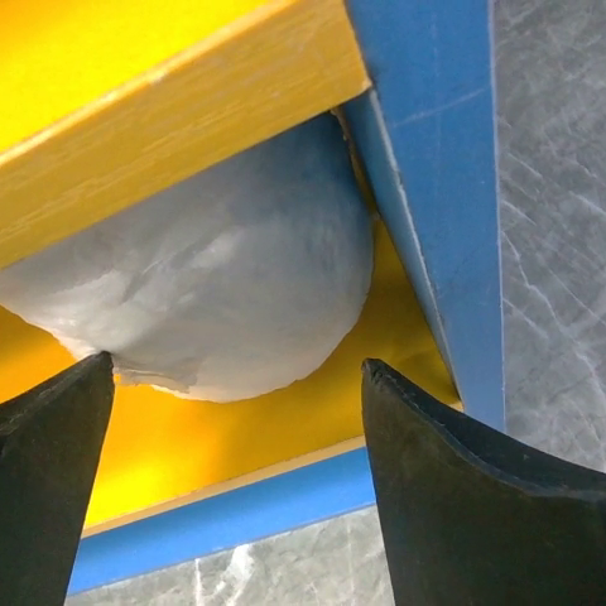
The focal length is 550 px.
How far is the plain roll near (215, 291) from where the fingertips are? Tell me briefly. The plain roll near (215, 291) is located 3.9 centimeters from the end effector's fingertips.
